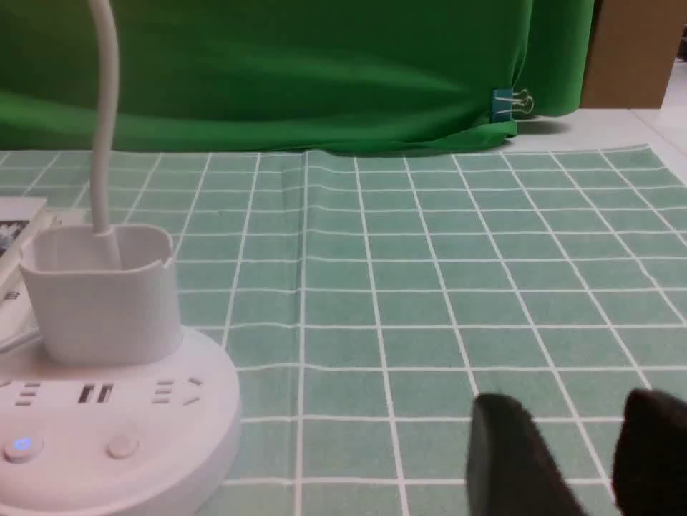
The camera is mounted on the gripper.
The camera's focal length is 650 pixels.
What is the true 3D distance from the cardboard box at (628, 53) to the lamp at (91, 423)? 0.680m
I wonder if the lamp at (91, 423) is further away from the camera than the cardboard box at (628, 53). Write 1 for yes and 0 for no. 0
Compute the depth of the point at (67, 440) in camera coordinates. 0.284m
